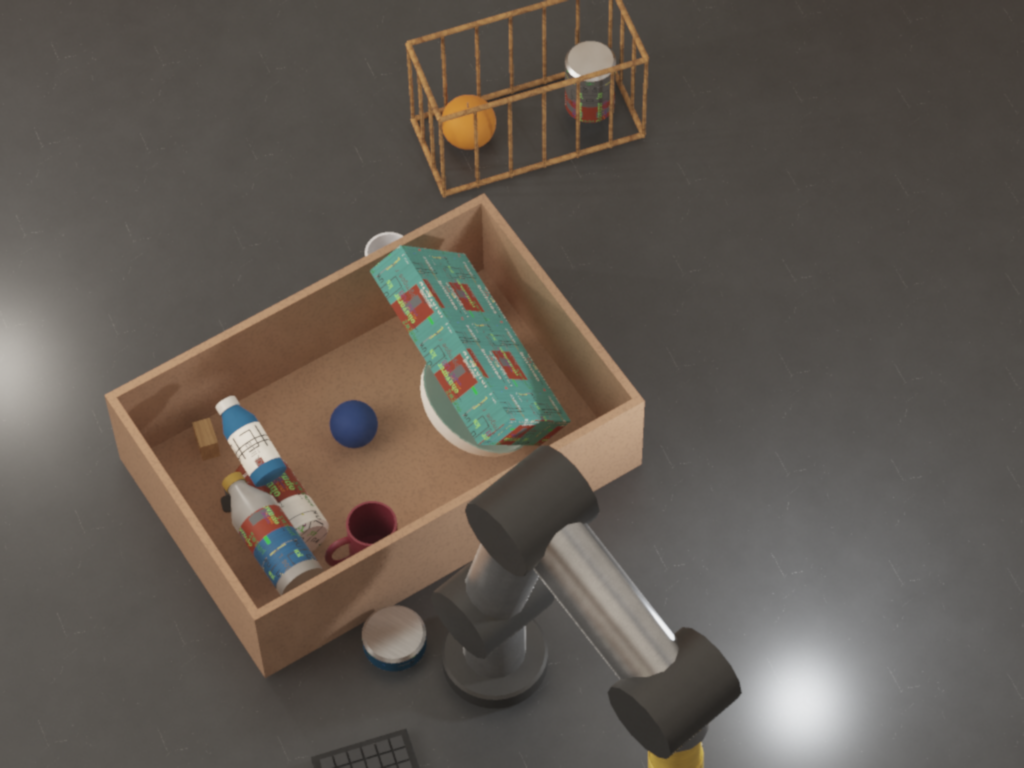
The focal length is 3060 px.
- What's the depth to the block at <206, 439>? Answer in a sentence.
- From the lens, the block at <206, 439> is about 420 centimeters away.
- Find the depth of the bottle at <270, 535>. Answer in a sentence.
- Along the camera's viewing axis, the bottle at <270, 535> is 402 centimeters out.
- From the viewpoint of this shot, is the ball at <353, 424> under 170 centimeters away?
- No
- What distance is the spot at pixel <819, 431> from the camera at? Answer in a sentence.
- From the viewpoint of this photo, the spot at pixel <819, 431> is 424 centimeters away.
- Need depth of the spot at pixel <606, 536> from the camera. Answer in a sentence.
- The estimated depth of the spot at pixel <606, 536> from the camera is 416 centimeters.
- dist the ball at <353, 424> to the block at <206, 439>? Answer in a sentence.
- The Euclidean distance from the ball at <353, 424> to the block at <206, 439> measures 20 centimeters.
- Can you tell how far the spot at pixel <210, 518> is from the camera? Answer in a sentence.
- In this image, the depth of the spot at pixel <210, 518> is roughly 418 centimeters.
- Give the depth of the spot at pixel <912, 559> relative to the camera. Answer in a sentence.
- The estimated depth of the spot at pixel <912, 559> from the camera is 413 centimeters.
